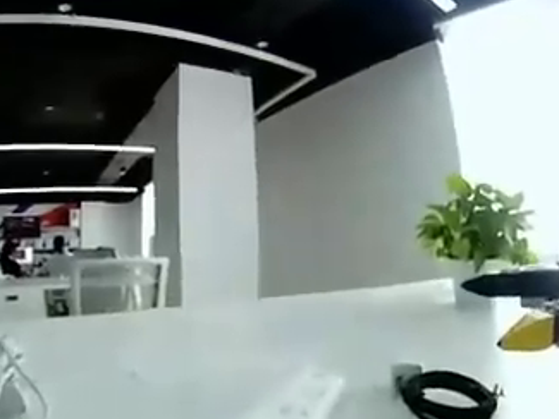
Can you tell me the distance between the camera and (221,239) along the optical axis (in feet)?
9.111

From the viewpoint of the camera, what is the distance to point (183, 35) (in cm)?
254.3

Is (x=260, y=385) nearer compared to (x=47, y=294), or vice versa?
(x=260, y=385)

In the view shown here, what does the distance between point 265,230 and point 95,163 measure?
265.8cm

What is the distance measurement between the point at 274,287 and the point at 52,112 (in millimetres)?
3081

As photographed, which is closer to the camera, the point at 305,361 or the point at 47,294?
the point at 305,361

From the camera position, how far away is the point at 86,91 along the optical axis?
124.44 inches

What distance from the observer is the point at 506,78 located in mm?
2019

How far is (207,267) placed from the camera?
2673 millimetres

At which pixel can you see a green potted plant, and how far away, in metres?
[477, 232], 0.855 metres

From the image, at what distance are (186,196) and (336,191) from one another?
1.255 m

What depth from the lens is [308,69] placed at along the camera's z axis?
3.139 metres

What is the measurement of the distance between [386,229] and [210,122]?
5.260 feet

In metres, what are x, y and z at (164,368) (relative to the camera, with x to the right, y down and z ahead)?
(-0.148, 0.206, 0.424)

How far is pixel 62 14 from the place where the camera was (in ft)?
6.750

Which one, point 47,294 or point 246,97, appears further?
point 246,97

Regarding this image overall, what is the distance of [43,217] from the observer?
13.739 ft

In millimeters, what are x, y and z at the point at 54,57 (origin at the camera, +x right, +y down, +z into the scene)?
(-1849, -1424, 2529)
